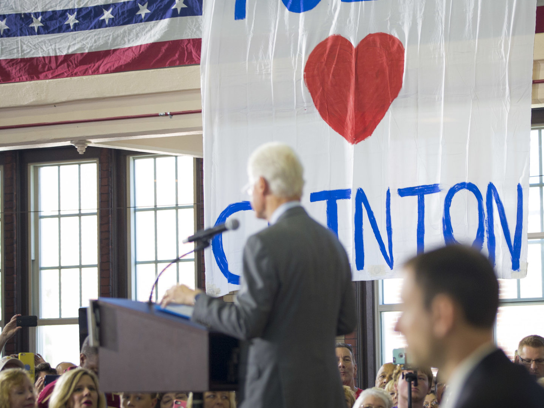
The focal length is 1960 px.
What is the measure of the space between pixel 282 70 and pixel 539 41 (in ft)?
5.76

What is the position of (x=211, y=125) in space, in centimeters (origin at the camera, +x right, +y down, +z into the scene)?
(-41, -53, 1324)

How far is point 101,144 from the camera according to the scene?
51.7ft

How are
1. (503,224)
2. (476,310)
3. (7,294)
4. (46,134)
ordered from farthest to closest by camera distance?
(7,294)
(46,134)
(503,224)
(476,310)

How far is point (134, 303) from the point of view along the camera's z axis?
5954 mm

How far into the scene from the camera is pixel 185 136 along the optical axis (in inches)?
679

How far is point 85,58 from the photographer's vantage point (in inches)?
572

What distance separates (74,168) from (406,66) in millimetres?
9679

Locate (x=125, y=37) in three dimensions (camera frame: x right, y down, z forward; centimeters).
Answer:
(-107, -122, 1437)

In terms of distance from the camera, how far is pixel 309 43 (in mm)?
13048

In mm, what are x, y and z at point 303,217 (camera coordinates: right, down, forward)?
(95, 41, 5872)

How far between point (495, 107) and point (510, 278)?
107 cm

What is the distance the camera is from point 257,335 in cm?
569

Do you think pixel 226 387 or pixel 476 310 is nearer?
pixel 476 310

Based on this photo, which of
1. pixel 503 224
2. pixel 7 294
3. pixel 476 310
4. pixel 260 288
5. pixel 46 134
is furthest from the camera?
pixel 7 294

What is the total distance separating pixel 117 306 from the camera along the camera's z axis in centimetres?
582

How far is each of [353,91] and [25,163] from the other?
9.72 m

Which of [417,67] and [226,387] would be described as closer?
[226,387]

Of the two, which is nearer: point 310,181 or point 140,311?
point 140,311

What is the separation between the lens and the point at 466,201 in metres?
12.0

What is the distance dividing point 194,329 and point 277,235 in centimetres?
36

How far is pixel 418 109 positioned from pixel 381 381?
220 centimetres

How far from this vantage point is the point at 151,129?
14412mm
